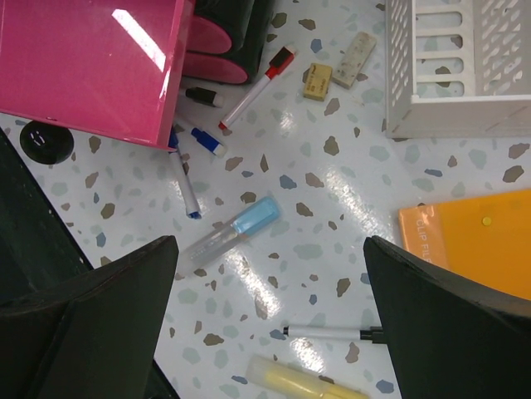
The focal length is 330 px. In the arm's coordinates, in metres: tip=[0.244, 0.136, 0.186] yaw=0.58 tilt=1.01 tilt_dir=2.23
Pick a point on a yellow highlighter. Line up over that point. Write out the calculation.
Yellow highlighter: at (266, 373)
Spot straight below the gripper: (294, 244)
Error right in the image ≈ -0.028 m
Error up in the image ≈ -0.124 m
Image right, in the arm's axes = (cos(yaw), sin(yaw)) = (cos(0.58), sin(0.58)) = (0.836, 0.548)
Image up, in the arm's axes = (-sin(yaw), cos(yaw)) = (-0.548, 0.836)
Move = error right × image right + error up × image up = -0.028 × (0.836, 0.548) + (-0.124) × (-0.548, 0.836) = (0.045, -0.119) m
Goal = tip + move = (0.244, 0.136) + (0.045, -0.119) = (0.289, 0.017) m
Distance to move = √(0.045² + (-0.119)²) = 0.127 m
Lined up to begin with (within 0.02 m)? 0.127 ≥ 0.02, so no
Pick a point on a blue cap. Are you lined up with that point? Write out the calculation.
Blue cap: at (264, 212)
Spot straight below the gripper: (294, 244)
Error right in the image ≈ -0.028 m
Error up in the image ≈ 0.030 m
Image right, in the arm's axes = (cos(yaw), sin(yaw)) = (cos(0.58), sin(0.58)) = (0.836, 0.548)
Image up, in the arm's axes = (-sin(yaw), cos(yaw)) = (-0.548, 0.836)
Move = error right × image right + error up × image up = -0.028 × (0.836, 0.548) + 0.030 × (-0.548, 0.836) = (-0.040, 0.010) m
Goal = tip + move = (0.244, 0.136) + (-0.040, 0.010) = (0.204, 0.146) m
Distance to move = √((-0.040)² + 0.010²) = 0.041 m
Lined up (within 0.02 m)? 0.041 ≥ 0.02, so no
